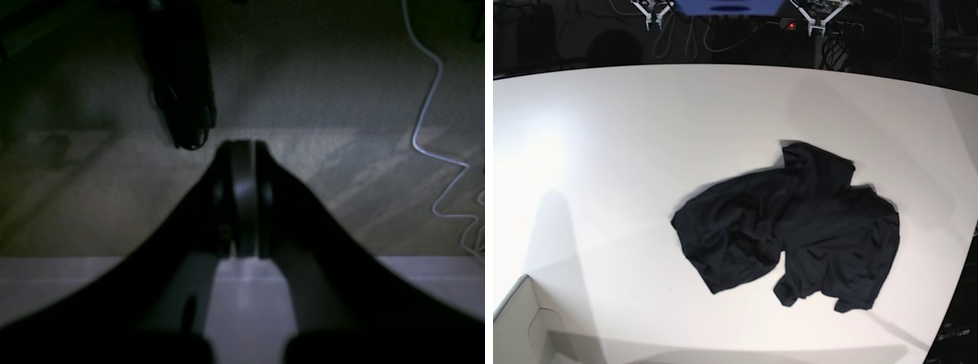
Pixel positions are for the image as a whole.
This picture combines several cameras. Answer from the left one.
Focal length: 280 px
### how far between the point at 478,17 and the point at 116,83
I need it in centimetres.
I get 70.3 centimetres.

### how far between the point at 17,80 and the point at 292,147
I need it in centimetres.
I get 59.3 centimetres.

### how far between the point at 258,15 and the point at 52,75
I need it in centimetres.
I get 41.5 centimetres.

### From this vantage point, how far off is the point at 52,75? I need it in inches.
21.8 inches, roughly.

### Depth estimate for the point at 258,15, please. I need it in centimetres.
The point at 258,15 sits about 48.5 centimetres away.

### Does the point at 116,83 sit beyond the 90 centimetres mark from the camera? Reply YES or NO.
NO

